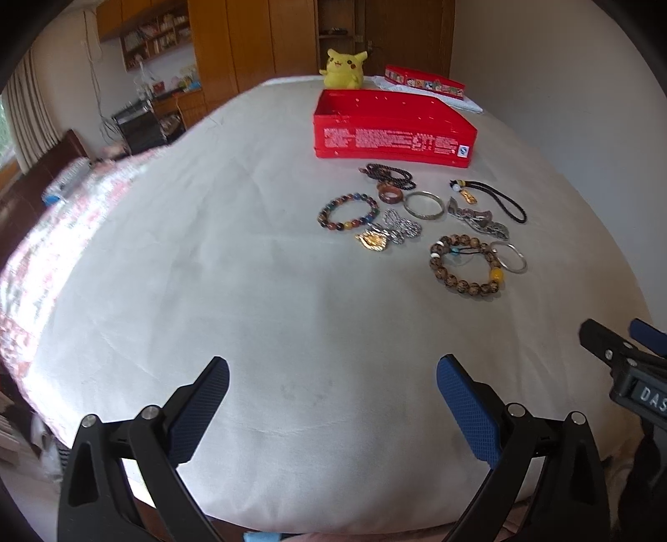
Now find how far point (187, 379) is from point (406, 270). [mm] 199 millimetres
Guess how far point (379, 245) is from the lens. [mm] 230 millimetres
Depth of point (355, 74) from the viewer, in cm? 60.0 centimetres
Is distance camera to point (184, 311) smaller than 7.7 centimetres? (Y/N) N
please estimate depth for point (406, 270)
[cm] 21.5 centimetres
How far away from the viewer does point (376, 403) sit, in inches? 5.9 inches
